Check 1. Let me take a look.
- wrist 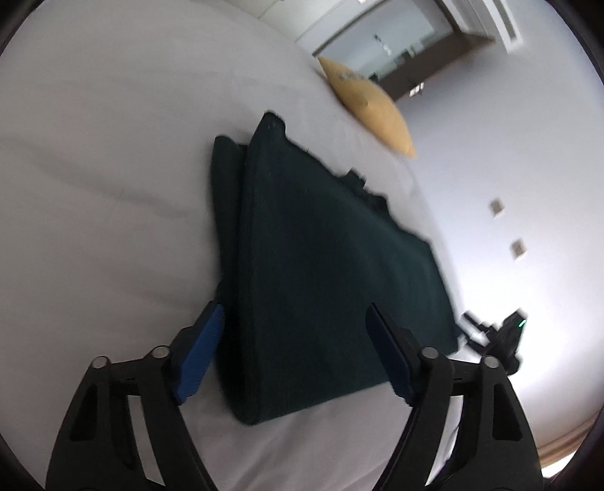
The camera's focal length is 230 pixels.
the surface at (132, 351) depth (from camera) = 8.8 centimeters.
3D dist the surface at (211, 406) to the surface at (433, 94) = 299.5 centimeters.
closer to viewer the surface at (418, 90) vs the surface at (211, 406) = The surface at (211, 406).
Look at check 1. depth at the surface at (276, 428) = 11.5 centimeters.
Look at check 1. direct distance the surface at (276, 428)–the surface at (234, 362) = 5.5 centimeters.
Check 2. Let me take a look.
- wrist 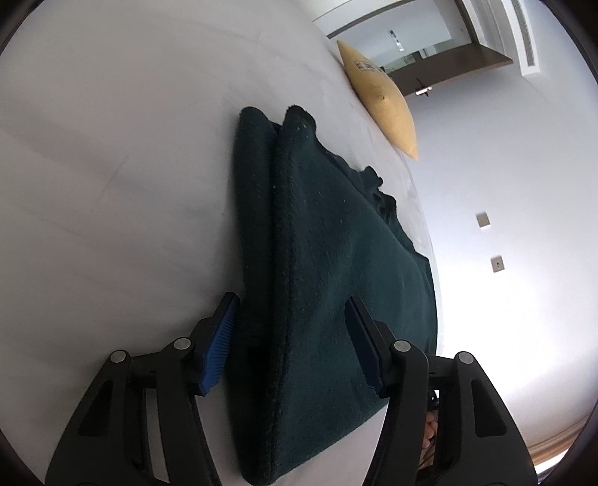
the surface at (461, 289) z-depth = 148.3 centimeters.
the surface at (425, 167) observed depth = 192.0 centimeters.
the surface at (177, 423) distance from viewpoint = 4.3 centimeters.
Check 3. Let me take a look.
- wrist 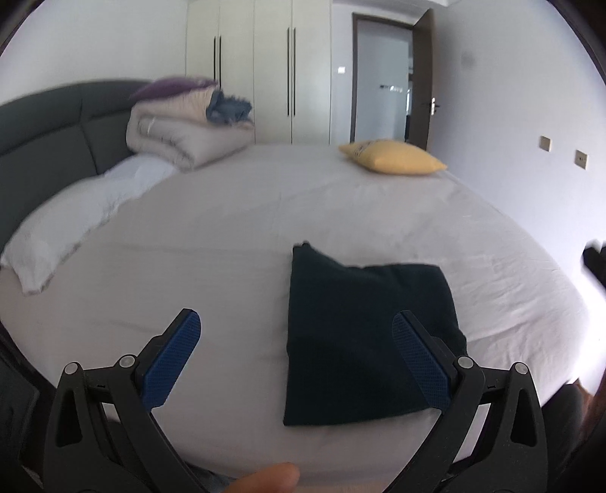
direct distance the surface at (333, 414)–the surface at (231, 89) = 270.9 centimeters.
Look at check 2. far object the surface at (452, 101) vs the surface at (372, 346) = The surface at (452, 101).
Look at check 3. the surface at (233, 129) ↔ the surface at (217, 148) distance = 18.2 centimeters.
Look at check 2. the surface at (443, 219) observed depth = 170.5 centimeters.
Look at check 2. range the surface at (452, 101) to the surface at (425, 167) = 92.6 centimeters.
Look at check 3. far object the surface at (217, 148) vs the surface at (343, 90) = The surface at (343, 90).
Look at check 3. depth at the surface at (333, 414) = 17.8 centimeters.
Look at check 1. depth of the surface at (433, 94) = 185.9 centimeters.
